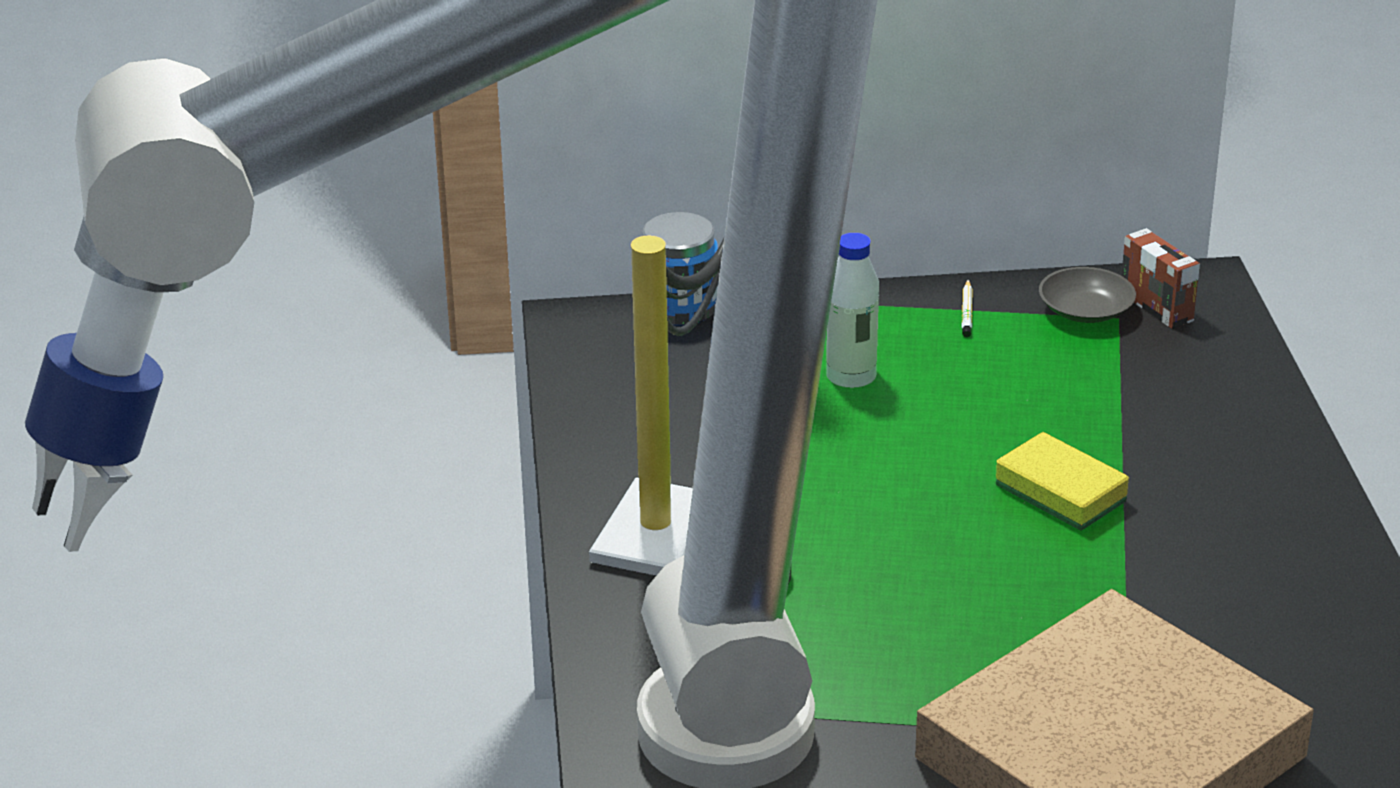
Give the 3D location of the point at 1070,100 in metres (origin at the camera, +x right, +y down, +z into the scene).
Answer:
(0.393, -0.311, 2.778)

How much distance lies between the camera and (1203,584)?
227.5cm

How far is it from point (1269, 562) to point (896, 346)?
0.469 meters

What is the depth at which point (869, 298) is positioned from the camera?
248.9cm

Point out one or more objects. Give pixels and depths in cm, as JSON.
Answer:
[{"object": "pencil", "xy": [967, 310], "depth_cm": 263.8}, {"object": "bottle", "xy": [853, 315], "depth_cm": 249.4}]

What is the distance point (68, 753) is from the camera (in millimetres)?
3087

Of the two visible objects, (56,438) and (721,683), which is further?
(721,683)

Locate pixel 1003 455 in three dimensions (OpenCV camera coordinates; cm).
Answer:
(28.2, 5.7, 244.0)

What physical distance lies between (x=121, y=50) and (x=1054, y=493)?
2.756m

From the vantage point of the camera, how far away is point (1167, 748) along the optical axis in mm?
2022

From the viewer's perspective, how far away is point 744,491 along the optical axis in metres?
1.941

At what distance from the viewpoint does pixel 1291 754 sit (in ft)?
6.780

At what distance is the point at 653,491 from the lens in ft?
7.549

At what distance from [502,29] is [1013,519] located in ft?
2.789

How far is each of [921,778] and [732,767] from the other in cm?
15.3

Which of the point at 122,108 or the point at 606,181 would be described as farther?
the point at 606,181

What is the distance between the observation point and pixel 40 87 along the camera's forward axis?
4532 millimetres

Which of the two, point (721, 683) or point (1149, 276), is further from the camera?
point (1149, 276)
